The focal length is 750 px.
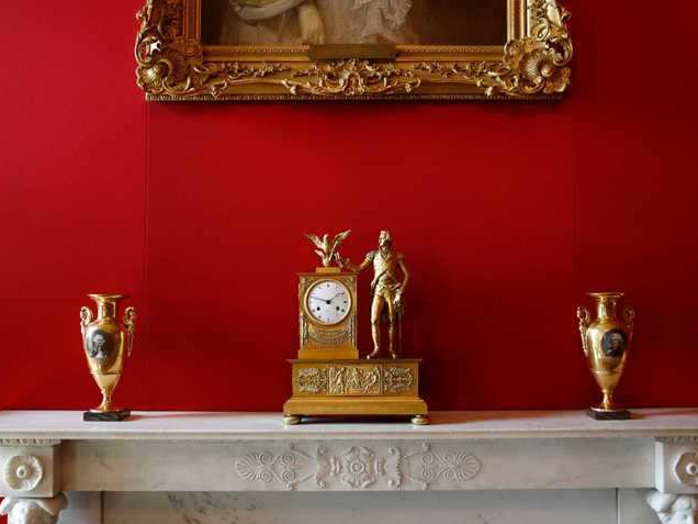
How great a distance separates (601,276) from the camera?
11.5 feet

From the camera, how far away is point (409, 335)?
3515mm

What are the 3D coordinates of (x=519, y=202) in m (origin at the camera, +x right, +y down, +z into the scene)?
(0.81, -0.28, 3.55)

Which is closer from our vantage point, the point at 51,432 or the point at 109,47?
the point at 51,432

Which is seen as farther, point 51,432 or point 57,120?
point 57,120

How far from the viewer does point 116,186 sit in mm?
3559

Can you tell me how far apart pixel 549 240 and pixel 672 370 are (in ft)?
2.73

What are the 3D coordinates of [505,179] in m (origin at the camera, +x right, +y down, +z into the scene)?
(0.74, -0.39, 3.55)

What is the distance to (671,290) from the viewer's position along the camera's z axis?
11.5 feet

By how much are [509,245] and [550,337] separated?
470 millimetres

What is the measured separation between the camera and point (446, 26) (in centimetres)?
354

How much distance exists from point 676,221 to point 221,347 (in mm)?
2216

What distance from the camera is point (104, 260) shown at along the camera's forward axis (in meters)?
3.54

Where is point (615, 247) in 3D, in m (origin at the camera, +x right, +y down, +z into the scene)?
(1.25, -0.07, 3.52)

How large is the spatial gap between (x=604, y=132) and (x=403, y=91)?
97 centimetres

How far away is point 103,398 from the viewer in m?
3.28

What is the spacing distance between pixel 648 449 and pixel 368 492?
1.21m

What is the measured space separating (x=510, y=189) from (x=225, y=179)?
1.35 metres

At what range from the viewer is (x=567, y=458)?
10.3 feet

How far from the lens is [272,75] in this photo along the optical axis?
351 centimetres
